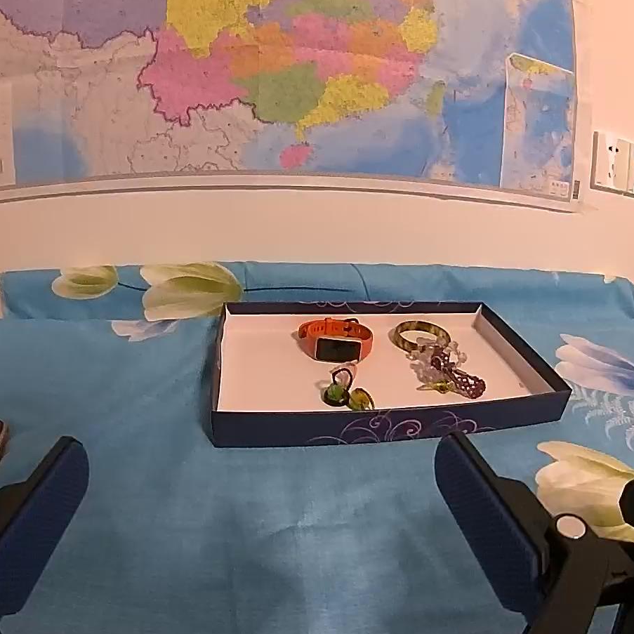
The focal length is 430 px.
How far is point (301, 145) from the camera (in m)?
0.478
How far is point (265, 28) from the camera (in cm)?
41.7
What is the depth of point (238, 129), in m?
0.469
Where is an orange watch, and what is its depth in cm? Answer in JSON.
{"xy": [328, 339], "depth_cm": 39.2}
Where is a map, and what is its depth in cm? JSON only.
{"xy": [173, 22], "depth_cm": 41.2}
